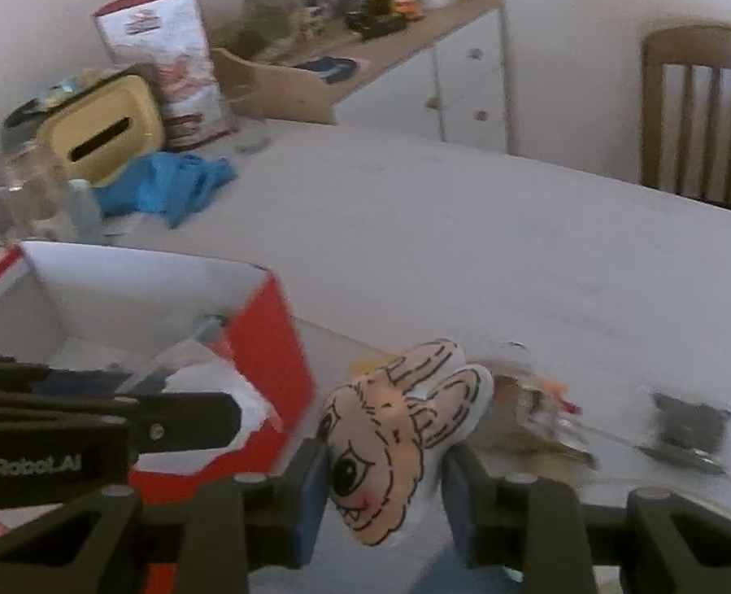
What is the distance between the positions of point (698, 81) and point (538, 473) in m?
0.94

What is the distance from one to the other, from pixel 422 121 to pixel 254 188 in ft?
1.41

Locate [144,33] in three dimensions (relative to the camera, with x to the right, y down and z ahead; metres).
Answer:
(-0.296, -0.349, 0.715)

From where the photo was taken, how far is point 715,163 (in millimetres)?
1012

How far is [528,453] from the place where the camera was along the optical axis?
1.127ft

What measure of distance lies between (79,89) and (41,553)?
71.6 centimetres

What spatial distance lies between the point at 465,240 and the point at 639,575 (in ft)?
1.55

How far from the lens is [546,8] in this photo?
3.605ft

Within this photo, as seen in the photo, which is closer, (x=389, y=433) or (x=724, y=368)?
(x=389, y=433)

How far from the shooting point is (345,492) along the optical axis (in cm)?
13.4

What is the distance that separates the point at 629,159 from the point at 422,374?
1.22m

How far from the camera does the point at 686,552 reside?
65 millimetres

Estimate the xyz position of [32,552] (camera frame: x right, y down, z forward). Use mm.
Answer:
(-47, 35, 70)

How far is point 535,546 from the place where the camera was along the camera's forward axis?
0.07m

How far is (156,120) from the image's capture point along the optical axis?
0.75 metres

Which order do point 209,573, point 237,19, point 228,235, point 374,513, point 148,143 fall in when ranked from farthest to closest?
point 237,19 > point 148,143 > point 228,235 > point 374,513 > point 209,573

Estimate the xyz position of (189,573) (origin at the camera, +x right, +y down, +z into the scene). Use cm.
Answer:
(-2.2, 3.3, 6.6)

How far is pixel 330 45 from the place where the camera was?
0.99m

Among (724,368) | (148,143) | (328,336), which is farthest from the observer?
(148,143)

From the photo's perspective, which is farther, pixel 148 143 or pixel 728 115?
pixel 728 115

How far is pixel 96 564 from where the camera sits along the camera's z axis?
65 millimetres

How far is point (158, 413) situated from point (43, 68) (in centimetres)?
82.2

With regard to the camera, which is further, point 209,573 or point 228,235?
point 228,235
